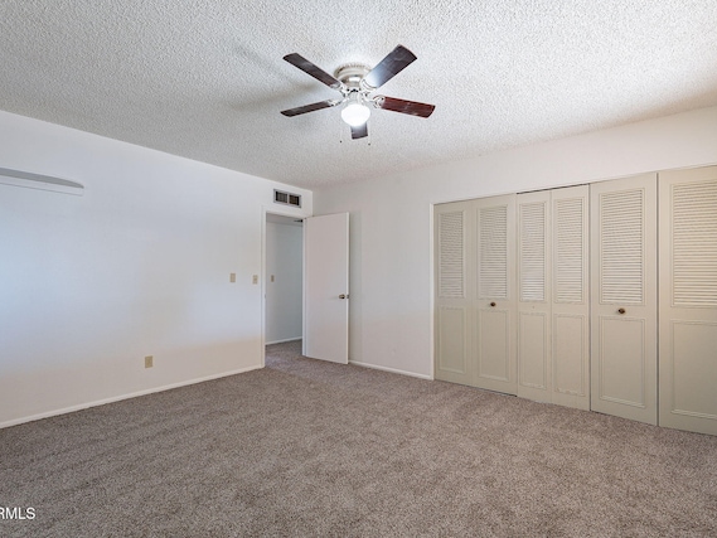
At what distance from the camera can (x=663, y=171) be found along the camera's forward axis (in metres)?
2.93

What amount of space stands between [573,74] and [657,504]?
2.48 meters

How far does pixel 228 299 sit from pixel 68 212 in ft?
5.79

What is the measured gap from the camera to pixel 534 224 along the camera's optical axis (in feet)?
11.6

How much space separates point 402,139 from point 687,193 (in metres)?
2.25

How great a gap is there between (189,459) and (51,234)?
2223 mm

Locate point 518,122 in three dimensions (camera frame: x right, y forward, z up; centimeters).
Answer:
(131, 302, 120)

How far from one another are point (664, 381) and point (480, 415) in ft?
4.66

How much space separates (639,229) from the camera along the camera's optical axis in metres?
3.03

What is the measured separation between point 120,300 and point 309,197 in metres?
2.82

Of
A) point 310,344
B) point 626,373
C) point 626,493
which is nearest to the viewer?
point 626,493

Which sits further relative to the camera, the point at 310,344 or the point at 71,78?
the point at 310,344

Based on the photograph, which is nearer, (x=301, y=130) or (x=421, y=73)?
(x=421, y=73)

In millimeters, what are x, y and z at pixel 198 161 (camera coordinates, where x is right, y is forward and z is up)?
(-1782, 3982, 1190)

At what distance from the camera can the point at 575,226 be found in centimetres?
334

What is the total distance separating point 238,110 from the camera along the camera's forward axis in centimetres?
273

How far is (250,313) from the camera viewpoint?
4503 mm

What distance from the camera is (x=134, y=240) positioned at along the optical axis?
11.4 ft

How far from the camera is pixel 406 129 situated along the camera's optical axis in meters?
3.12

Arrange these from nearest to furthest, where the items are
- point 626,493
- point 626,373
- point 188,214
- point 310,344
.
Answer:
point 626,493
point 626,373
point 188,214
point 310,344

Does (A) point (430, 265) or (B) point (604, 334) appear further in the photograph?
(A) point (430, 265)

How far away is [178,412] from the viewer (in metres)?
3.08

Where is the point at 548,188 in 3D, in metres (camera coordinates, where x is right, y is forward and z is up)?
(1.78, 3.46, 0.76)
